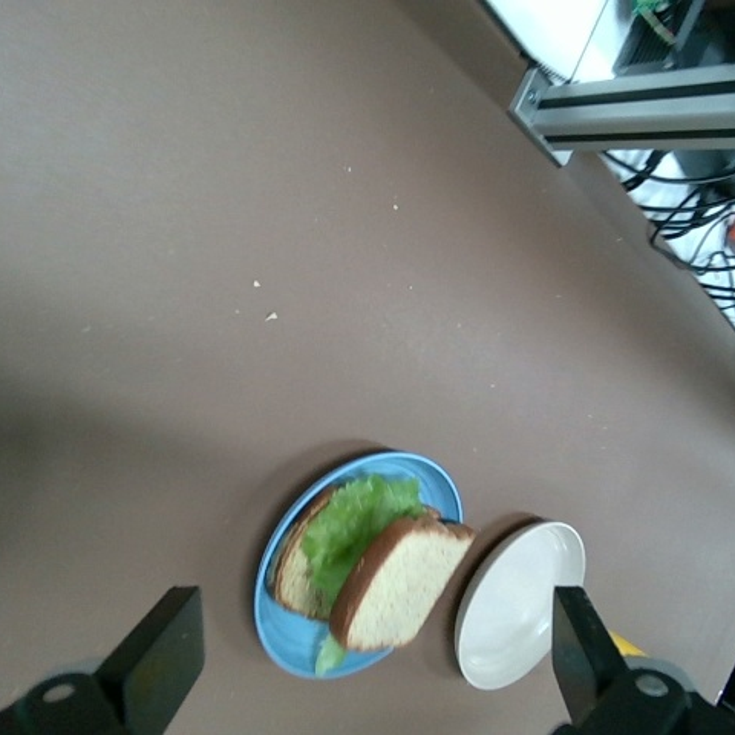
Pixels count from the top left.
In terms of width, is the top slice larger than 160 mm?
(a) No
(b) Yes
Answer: a
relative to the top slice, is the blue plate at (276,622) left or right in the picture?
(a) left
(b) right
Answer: a
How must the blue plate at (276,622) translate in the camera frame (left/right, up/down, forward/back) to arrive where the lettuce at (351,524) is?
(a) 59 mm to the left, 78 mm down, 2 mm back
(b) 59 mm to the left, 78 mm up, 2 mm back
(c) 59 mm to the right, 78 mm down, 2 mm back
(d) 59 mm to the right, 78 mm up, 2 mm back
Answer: d
